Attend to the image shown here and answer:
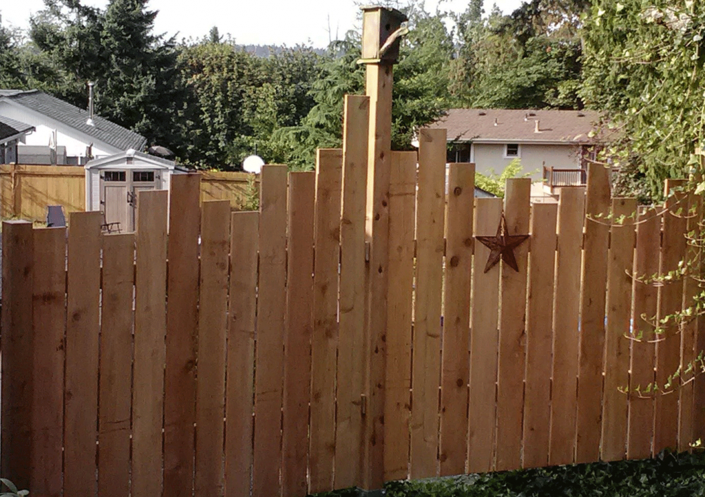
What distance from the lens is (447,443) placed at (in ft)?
13.5

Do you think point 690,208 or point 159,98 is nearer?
point 690,208

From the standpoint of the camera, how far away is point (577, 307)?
427 cm

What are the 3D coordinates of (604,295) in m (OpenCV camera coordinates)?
(1.27, 0.24, 4.32)

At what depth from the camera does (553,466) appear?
450 centimetres

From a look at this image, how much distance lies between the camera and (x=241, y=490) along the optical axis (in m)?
3.73

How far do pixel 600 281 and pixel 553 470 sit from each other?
1.11 meters

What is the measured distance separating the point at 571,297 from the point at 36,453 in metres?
2.56

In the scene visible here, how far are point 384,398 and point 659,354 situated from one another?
153 cm

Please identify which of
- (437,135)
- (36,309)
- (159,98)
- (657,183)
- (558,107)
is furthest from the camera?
(558,107)

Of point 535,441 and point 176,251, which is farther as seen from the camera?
point 535,441

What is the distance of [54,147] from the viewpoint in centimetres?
2697

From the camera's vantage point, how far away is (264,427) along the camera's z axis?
3.74 metres

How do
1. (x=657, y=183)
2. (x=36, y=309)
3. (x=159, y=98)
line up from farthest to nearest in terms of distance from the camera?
(x=159, y=98)
(x=657, y=183)
(x=36, y=309)

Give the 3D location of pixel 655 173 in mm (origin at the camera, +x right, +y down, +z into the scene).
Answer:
(2951, -727, 8328)

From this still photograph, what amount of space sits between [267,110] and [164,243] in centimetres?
2735

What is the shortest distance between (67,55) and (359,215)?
34.8 metres

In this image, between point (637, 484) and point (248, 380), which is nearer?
point (248, 380)

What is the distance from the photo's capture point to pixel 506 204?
161 inches

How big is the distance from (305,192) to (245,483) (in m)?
1.30

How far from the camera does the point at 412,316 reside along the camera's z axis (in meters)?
4.02

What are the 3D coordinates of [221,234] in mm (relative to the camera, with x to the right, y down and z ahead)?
(-542, -58, 3537)

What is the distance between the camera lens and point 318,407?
12.6 feet
